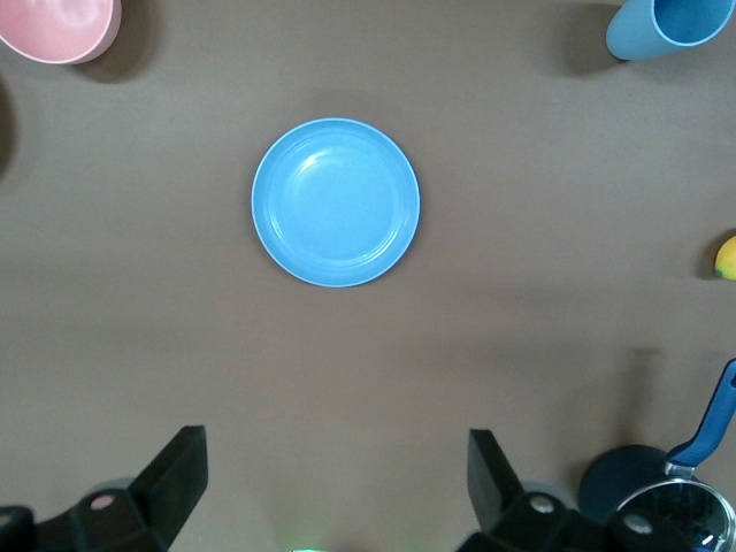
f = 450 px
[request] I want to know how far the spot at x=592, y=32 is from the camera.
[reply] I'd say 509 mm.
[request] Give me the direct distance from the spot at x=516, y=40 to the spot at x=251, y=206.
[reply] Around 368 mm.
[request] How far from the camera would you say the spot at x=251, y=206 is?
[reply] Looks like 547 mm.
